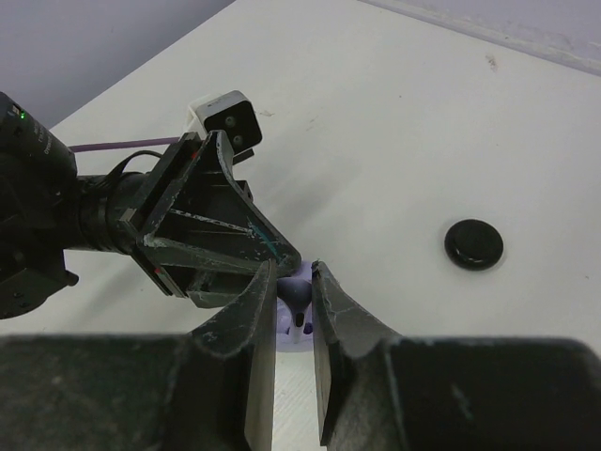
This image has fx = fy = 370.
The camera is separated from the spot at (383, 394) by 4 cm.
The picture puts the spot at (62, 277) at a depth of 26 cm.
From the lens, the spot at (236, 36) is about 59 cm away.
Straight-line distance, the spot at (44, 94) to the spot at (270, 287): 64 cm.
